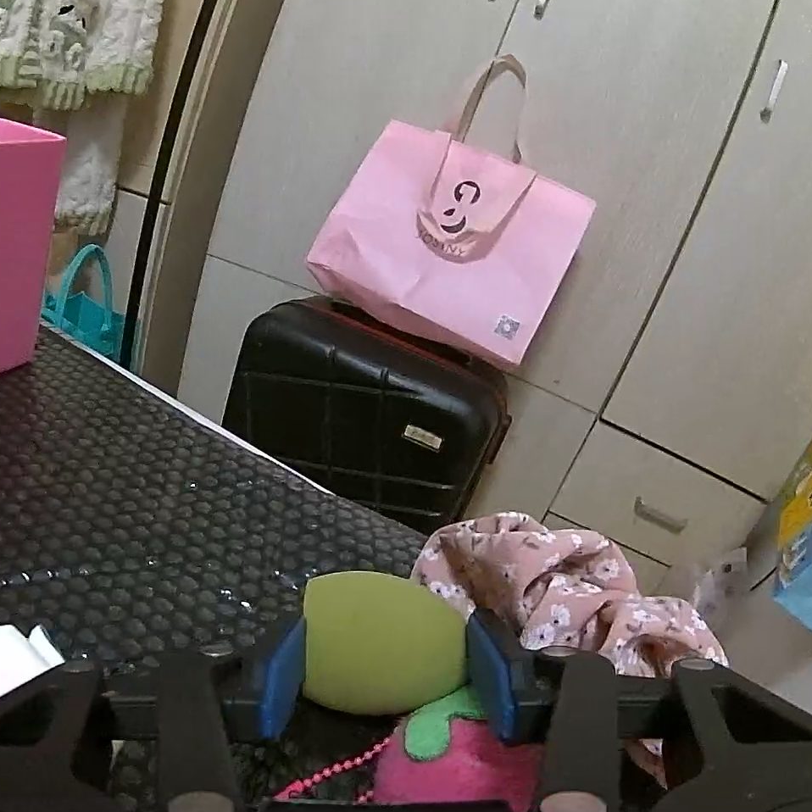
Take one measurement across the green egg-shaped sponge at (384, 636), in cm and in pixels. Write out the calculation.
Actual size ≈ 3.4 cm
Edge pixels: (384, 714), (385, 575)
Apparent size = √((385 − 384)² + (714 − 575)²) = 139 px
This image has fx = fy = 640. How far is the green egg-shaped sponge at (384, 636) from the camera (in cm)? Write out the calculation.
Distance = focal length × actual size ÷ apparent size = 640 × 3.4 ÷ 139 = 15.7 cm
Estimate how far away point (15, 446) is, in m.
0.226
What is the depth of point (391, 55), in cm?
78.6
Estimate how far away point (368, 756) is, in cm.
16.6
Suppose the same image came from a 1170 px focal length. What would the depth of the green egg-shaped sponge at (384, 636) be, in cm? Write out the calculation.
Distance = focal length × actual size ÷ apparent size = 1170 × 3.4 ÷ 139 = 28.6 cm
